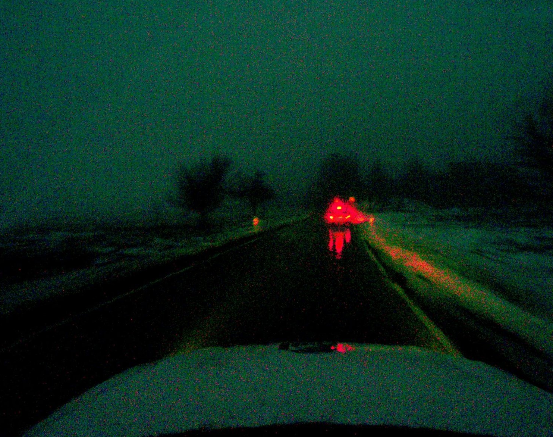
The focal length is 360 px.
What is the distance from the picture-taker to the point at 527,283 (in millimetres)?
6230

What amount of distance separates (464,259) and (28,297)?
9.65 metres

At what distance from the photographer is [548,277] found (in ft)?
23.6

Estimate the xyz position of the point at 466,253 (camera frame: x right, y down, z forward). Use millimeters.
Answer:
(5752, 1046, 10523)

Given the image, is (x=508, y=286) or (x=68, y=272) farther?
(x=68, y=272)

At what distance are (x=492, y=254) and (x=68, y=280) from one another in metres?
11.2

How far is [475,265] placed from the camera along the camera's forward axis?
330 inches

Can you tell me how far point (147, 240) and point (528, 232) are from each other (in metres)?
19.9

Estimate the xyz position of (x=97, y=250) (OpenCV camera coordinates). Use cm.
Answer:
(-780, 137, 1671)

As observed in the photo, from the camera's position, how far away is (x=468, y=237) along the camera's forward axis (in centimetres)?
1627

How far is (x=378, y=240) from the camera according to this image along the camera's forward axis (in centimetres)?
1501

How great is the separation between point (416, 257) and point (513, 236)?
8565 millimetres

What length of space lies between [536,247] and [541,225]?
10146mm

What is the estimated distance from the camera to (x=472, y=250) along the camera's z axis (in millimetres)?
11558

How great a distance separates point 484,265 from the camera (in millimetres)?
8311

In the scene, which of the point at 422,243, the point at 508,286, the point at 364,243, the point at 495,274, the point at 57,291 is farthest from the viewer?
the point at 364,243

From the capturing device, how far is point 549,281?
6.72 meters

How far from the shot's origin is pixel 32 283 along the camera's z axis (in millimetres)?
8404

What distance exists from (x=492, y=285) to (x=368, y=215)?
14.7 meters

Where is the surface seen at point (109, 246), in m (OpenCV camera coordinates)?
(-8.11, 1.30, 18.51)

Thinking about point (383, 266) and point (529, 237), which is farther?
point (529, 237)

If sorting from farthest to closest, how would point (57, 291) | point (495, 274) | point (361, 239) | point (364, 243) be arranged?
1. point (361, 239)
2. point (364, 243)
3. point (495, 274)
4. point (57, 291)

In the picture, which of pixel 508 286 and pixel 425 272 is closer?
pixel 508 286
